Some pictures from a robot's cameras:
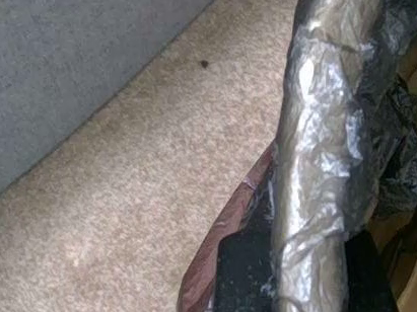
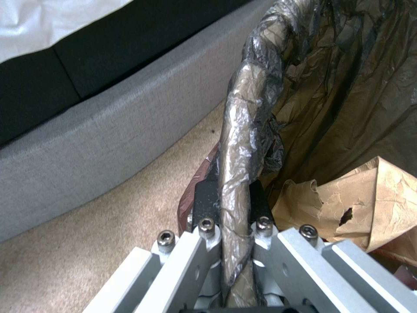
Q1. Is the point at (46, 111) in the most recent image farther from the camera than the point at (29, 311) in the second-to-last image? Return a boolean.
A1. False

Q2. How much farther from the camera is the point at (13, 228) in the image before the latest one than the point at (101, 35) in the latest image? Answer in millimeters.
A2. 130mm.

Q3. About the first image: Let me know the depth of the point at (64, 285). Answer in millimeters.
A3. 439mm.

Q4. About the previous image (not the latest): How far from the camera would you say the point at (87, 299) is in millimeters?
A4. 430mm.

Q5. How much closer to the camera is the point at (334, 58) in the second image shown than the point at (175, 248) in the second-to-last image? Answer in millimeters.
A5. 256mm.

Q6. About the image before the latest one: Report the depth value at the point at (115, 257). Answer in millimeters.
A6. 441mm.

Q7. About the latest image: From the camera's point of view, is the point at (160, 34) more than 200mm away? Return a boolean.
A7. True

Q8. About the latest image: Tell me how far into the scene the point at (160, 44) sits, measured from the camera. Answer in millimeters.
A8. 414mm.

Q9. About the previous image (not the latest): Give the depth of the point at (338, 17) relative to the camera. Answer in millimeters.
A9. 116mm.

